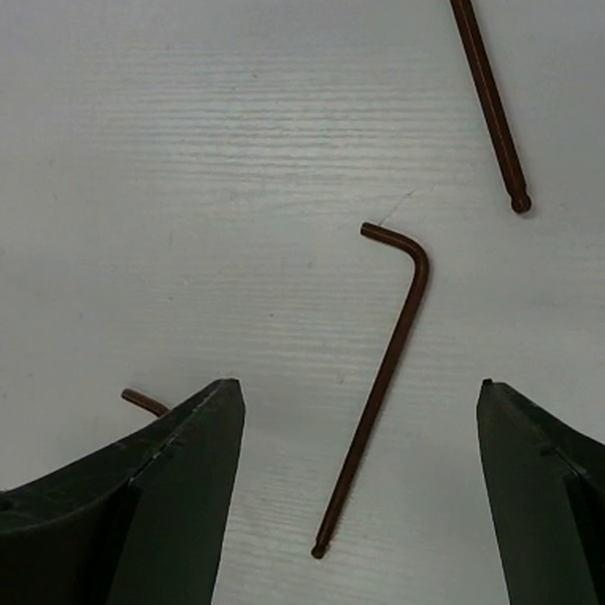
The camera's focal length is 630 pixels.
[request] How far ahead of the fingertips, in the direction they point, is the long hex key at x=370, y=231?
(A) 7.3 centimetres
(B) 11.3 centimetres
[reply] B
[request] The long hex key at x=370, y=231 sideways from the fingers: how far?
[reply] 0.5 centimetres to the right.
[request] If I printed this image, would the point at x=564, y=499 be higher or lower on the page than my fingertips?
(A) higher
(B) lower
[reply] B
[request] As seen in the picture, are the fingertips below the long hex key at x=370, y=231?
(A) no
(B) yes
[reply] B
